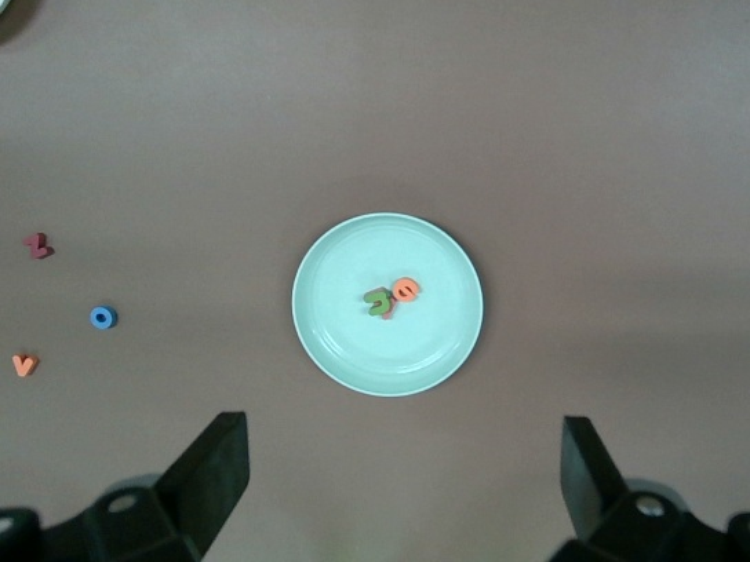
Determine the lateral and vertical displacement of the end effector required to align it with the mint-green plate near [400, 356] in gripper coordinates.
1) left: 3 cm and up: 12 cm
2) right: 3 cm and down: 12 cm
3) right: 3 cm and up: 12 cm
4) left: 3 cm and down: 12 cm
4

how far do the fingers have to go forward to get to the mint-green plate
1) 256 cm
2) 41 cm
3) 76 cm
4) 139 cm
2

